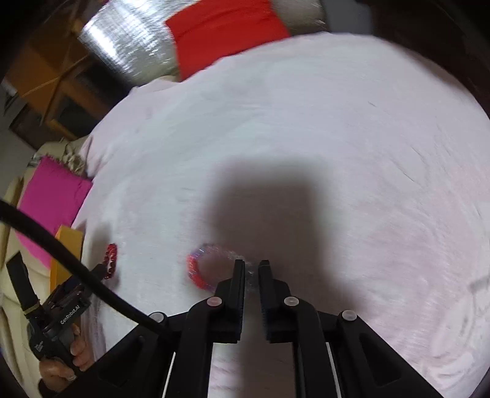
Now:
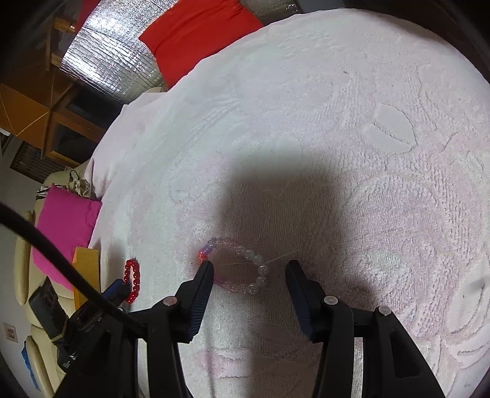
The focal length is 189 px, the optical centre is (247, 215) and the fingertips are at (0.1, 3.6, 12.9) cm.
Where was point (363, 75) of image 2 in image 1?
[387, 110]
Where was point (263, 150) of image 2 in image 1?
[284, 164]
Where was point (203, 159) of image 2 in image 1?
[219, 161]
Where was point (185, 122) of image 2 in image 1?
[199, 117]
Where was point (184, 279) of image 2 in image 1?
[181, 283]
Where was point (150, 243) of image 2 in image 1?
[145, 238]
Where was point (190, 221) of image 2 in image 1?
[195, 223]
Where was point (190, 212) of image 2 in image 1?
[196, 214]
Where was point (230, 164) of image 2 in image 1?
[248, 172]
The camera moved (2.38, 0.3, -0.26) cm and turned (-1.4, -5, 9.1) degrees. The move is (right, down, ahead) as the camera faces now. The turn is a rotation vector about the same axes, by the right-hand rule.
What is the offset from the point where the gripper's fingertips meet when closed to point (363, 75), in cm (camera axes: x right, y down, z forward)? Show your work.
In image 1: (387, 110)
Lens distortion: too large to triangulate
Estimated depth ≈ 12.2 cm
Right of the camera ≈ 11.7 cm
Down from the camera ≈ -14.1 cm
Offset = (right, down, depth) − fingertips = (11.7, -14.1, 12.2) − (0.1, 3.6, 12.9) = (11.6, -17.7, -0.7) cm
Between the fingers? no
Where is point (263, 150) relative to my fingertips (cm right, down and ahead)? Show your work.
In image 1: (284, 164)
Lens distortion: small
With the camera's turn undone = (284, 164) rotated by (1.4, 5, -9.1) degrees = (293, 151)
Disparity in x = 293 − 263 = 30 px
Pixels from centre = 293 − 247 = 46 px
Depth = (focal length × move right − pixels from centre × move ahead) ÷ disparity = (189 × 2.38 − 46 × (-0.26)) ÷ 30 = (449.82 − (-11.96)) ÷ 30 = 461.78 ÷ 30 = 15.4 cm
Right of the camera ≈ 1.4 cm
Down from the camera ≈ -5.6 cm
Offset = (right, down, depth) − fingertips = (1.4, -5.6, 15.4) − (0.1, 3.6, 12.9) = (1.3, -9.2, 2.5) cm
Between the fingers? no
